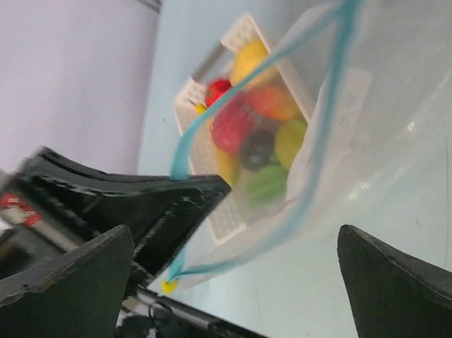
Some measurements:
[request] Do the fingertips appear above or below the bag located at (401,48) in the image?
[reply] below
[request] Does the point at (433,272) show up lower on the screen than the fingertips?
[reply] yes
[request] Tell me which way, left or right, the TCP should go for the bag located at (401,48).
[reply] right
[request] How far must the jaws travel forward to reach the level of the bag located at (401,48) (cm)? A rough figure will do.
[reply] roughly 33 cm
